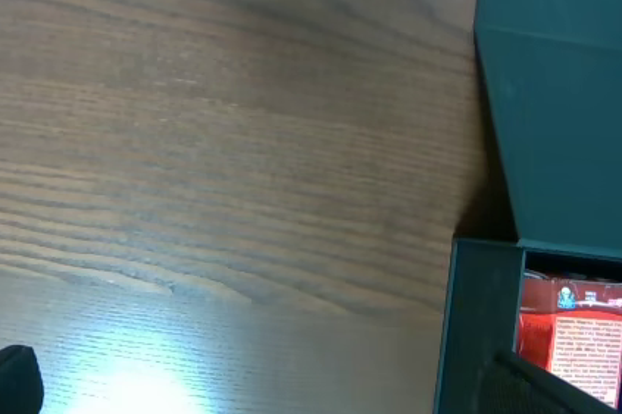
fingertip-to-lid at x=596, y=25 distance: 42.7 cm
